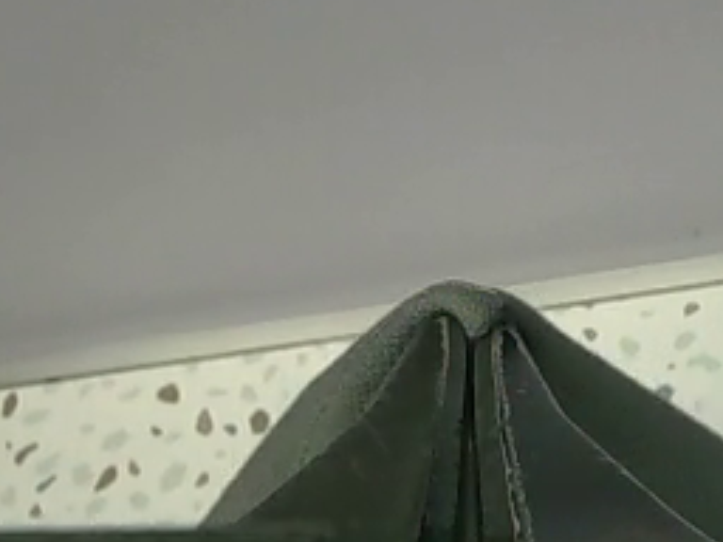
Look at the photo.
**I want to know how far the spot at pixel <264, 167> is from the camera. In cm, please. Just the number.**
69.0

**please estimate depth for the spot at pixel <515, 492>
In cm, please. Just the number.**
8.9

**Estimate depth: the spot at pixel <583, 534>. In cm, please. Just the number.**
7.9

**What's the depth to the spot at pixel <577, 131>? In cm, please. Just the number.**
64.7

**Compute the depth of the spot at pixel <405, 52> in camera coordinates. In cm, please. Just the number.**
60.7

**In three-dimensional space, how far apart are the spot at pixel <38, 91> and the spot at pixel <583, 534>? In cm, please. Just the number.**
61.7

**What distance is the spot at pixel <583, 213> from the camera at? In cm, please. Just the number.**
70.8

**what depth is the spot at pixel <38, 91> at
In cm, please. Just the number.**
65.0

